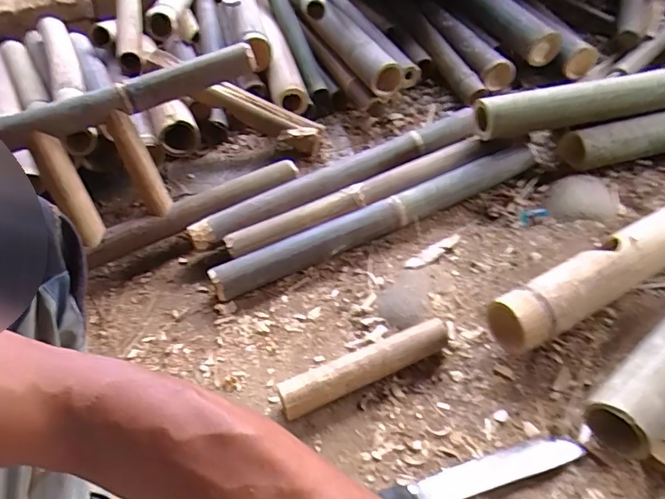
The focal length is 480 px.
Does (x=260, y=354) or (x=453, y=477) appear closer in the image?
(x=453, y=477)

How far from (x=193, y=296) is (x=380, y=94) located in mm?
608

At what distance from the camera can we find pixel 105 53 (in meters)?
1.12

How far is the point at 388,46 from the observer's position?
1.34 meters

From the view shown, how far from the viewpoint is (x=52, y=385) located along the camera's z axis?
0.795 feet

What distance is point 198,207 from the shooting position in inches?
33.67

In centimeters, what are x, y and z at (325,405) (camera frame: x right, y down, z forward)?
(-0.9, 20.7, 63.5)

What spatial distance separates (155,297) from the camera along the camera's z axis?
81.9cm

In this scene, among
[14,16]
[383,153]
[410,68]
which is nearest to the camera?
[383,153]

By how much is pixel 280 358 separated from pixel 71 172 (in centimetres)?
47.6

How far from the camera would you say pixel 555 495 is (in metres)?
0.55

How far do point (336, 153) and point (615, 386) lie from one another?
69.1 centimetres

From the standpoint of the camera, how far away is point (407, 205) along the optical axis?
34.23 inches

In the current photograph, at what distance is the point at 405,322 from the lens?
28.29 inches

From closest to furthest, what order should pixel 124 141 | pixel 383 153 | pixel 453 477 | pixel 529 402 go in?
pixel 453 477 < pixel 529 402 < pixel 124 141 < pixel 383 153

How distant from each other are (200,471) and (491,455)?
0.44 metres

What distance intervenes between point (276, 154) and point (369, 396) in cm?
62.2

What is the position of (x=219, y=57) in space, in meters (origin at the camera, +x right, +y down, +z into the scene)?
(-0.206, -0.349, 0.865)

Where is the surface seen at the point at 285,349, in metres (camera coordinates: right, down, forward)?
(-0.072, 0.151, 0.722)

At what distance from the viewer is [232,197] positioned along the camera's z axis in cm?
88.1

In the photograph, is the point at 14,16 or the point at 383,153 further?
the point at 14,16

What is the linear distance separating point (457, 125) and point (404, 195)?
0.767ft

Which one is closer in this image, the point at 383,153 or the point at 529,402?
the point at 529,402
